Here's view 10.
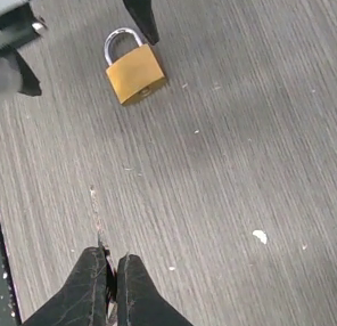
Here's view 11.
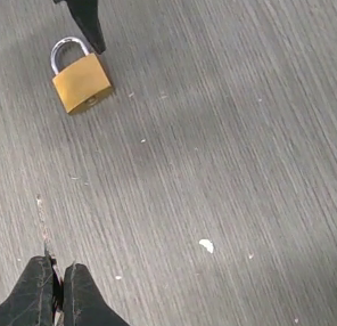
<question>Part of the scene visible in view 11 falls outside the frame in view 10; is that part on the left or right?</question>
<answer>Right.</answer>
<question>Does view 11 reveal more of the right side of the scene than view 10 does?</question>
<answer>Yes.</answer>
